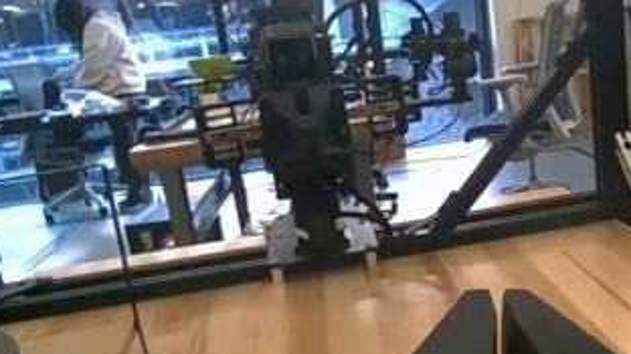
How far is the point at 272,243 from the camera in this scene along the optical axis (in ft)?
2.617

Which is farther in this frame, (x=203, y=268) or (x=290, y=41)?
(x=203, y=268)

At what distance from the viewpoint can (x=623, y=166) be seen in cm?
72.5

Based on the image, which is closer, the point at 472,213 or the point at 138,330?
the point at 138,330

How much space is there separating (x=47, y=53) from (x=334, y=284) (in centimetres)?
382.3

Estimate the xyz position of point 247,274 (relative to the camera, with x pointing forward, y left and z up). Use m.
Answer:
(0.775, 0.073, -0.112)

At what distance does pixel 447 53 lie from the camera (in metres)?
2.121

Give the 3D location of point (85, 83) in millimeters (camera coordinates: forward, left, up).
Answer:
(3823, 1192, 490)

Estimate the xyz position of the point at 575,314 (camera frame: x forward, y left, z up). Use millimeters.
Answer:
(536, -225, -120)

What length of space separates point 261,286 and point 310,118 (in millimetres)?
246

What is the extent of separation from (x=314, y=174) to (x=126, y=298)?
0.254m

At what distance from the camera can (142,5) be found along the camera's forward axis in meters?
4.007

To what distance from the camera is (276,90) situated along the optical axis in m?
0.605

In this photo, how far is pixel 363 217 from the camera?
764 mm

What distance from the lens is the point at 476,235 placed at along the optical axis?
30.01 inches

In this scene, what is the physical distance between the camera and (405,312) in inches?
24.04

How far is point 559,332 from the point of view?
8.0 centimetres

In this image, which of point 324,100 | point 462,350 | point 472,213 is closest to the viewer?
point 462,350

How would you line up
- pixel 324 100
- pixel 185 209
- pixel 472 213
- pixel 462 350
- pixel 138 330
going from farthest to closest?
pixel 185 209 > pixel 472 213 > pixel 138 330 > pixel 324 100 > pixel 462 350

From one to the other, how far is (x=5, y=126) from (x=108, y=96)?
0.654 metres

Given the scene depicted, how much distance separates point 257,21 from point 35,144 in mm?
3639

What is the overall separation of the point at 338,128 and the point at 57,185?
12.588ft

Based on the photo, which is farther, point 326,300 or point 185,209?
point 185,209
